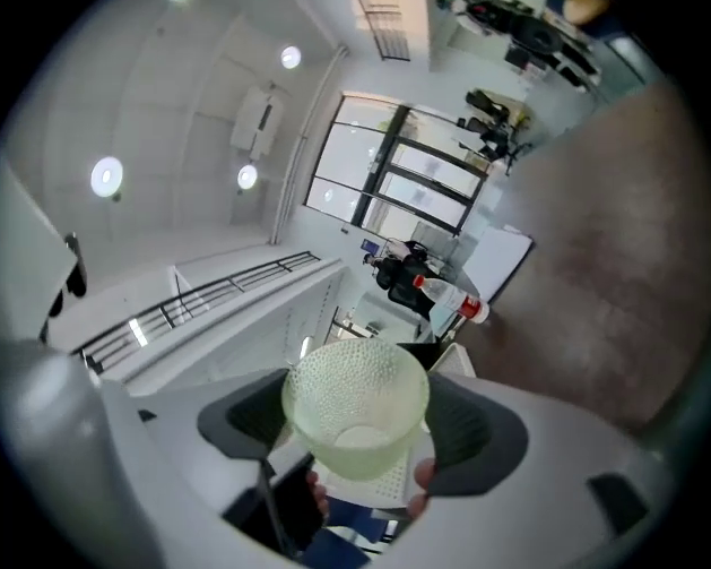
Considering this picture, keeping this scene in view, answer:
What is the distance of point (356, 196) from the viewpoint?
158.95 inches

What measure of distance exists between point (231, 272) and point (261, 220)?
7.669 ft

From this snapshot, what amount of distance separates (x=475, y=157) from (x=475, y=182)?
0.563 m

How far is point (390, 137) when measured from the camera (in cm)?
325.2

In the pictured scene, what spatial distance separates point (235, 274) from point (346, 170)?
140.05 inches

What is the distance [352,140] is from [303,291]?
3.911 meters

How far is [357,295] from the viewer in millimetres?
4640

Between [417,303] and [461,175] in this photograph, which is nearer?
[417,303]

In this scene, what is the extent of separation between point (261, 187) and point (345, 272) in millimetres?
3383

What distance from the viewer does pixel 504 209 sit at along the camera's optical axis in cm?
48.7

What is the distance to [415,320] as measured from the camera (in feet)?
12.993

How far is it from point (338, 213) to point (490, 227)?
425.6cm

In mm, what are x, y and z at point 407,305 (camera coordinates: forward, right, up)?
(1585, 498, -206)

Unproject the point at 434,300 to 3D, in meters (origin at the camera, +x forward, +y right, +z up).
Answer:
(0.436, 0.214, -0.043)

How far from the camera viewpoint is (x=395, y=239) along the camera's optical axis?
3.672 meters

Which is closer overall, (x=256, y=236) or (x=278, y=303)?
(x=278, y=303)

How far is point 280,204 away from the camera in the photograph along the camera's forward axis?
4.166 meters

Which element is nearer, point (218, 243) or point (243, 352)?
point (243, 352)

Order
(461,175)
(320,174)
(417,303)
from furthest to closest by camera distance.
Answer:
(320,174)
(461,175)
(417,303)

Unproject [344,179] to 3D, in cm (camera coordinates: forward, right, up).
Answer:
(401.1, -29.7, 271.6)

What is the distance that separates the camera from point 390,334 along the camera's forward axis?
4125mm

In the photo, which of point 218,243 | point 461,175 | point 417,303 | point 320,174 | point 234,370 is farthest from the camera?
point 320,174

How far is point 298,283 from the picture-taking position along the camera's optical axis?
3030 millimetres
